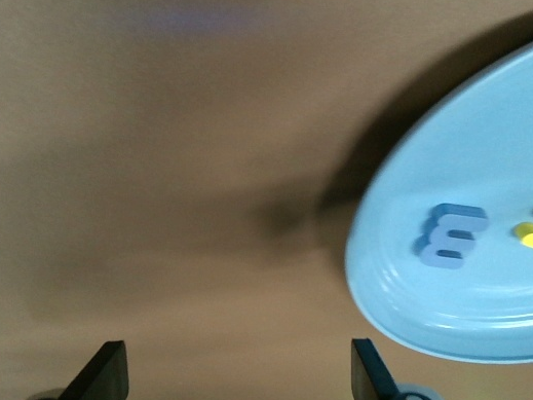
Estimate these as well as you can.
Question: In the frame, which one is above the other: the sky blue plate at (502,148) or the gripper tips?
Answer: the sky blue plate at (502,148)

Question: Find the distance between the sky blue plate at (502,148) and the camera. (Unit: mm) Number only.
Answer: 166

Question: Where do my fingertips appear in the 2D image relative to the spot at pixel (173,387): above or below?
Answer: above

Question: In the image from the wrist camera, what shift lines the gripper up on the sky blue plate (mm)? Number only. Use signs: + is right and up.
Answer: (110, 81)

